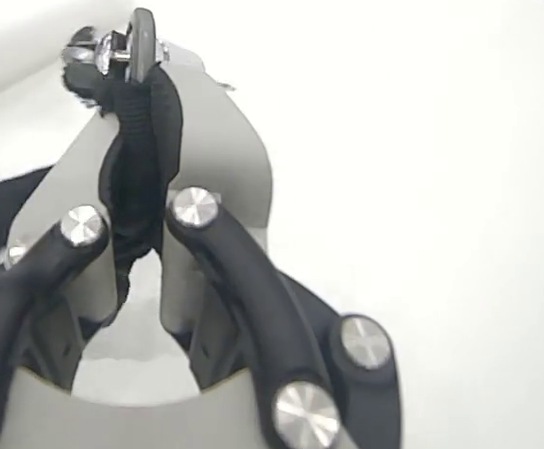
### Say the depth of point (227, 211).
10.0 centimetres

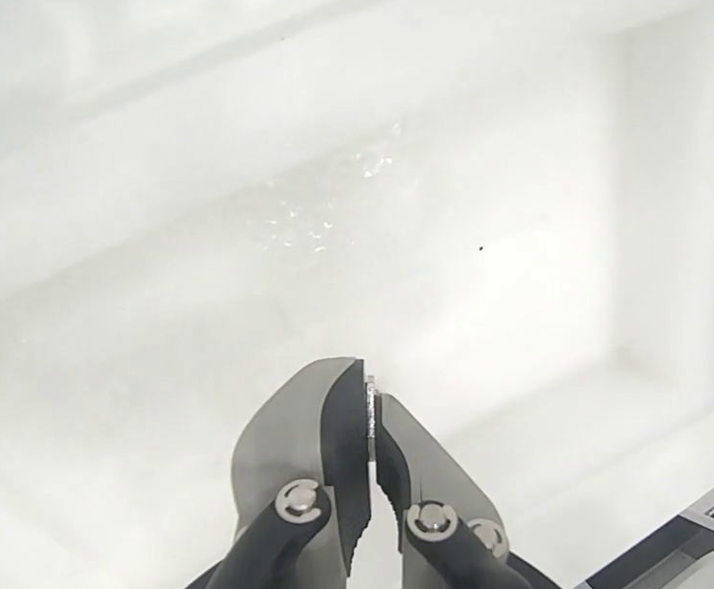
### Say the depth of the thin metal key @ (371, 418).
12.6 centimetres

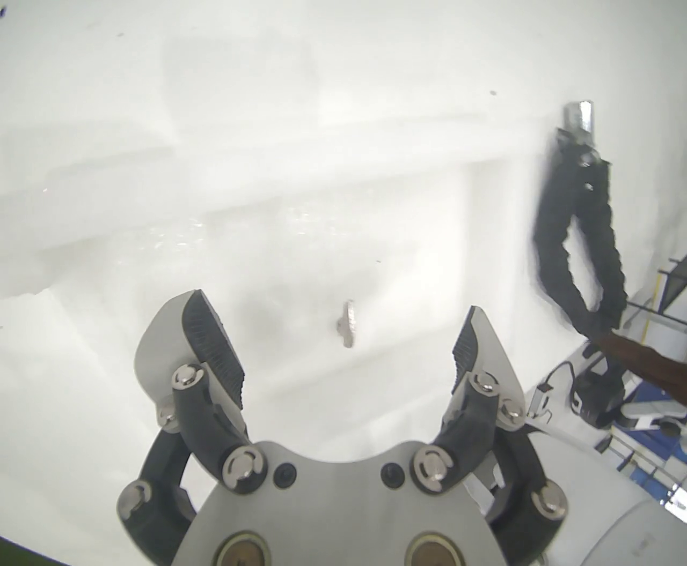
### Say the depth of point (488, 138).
17.5 centimetres

